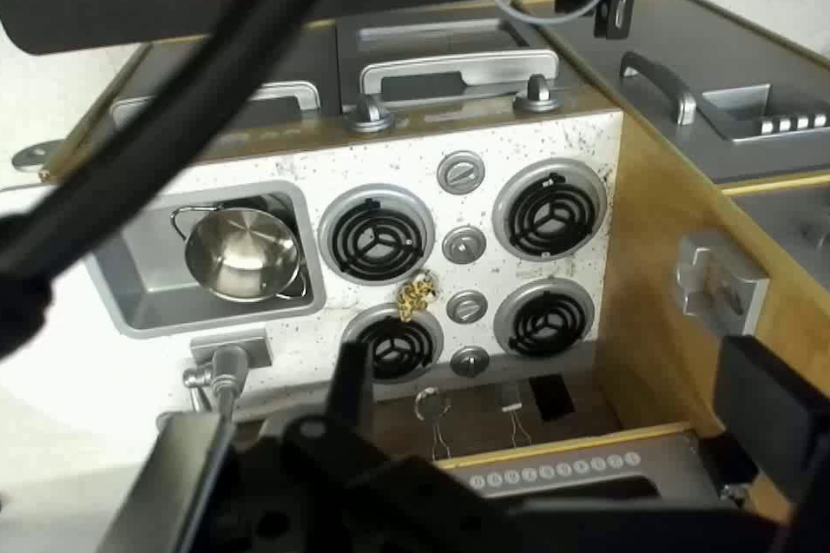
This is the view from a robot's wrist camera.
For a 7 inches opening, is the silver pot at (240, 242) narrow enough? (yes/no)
yes
